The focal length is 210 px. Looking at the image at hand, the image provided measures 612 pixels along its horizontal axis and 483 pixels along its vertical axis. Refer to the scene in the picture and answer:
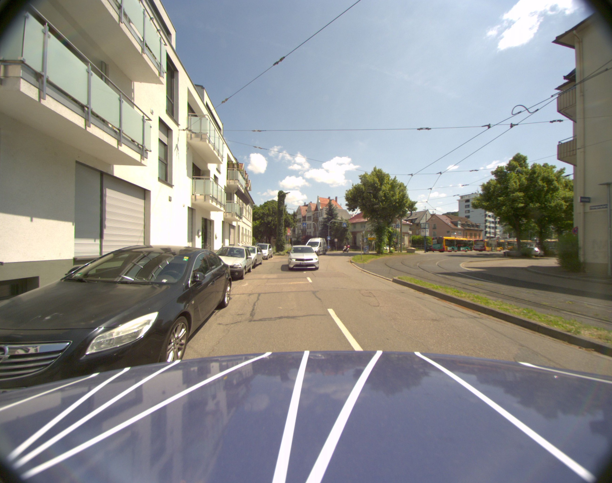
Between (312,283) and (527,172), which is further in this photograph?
(527,172)

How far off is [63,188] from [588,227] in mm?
21500

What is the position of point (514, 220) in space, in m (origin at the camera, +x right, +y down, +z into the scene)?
(29.00, -3.31, 30.01)

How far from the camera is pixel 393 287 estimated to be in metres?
8.54

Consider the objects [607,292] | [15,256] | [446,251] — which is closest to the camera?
[15,256]

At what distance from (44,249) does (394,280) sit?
11505 millimetres

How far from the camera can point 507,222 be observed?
31.0m

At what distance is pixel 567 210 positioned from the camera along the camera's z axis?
25866 millimetres

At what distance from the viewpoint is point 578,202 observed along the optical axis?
11.2 m

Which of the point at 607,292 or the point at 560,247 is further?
the point at 560,247

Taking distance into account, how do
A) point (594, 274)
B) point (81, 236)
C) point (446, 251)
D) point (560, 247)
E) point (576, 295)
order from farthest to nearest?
point (446, 251) → point (560, 247) → point (594, 274) → point (576, 295) → point (81, 236)

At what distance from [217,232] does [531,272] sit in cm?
2124

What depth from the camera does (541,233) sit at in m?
34.8

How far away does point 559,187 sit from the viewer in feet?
91.8

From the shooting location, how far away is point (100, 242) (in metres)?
6.12

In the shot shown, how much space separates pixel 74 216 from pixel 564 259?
21715 mm

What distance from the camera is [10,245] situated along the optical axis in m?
3.96

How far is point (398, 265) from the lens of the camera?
17.6m

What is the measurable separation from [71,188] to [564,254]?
2153 cm

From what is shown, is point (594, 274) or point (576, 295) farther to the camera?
point (594, 274)

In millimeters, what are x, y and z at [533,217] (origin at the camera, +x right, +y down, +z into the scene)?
(30826, -3632, 29303)

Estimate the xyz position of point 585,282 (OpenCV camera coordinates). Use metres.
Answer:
(13.29, 1.82, 10.25)

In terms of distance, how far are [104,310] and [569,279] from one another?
58.7 ft
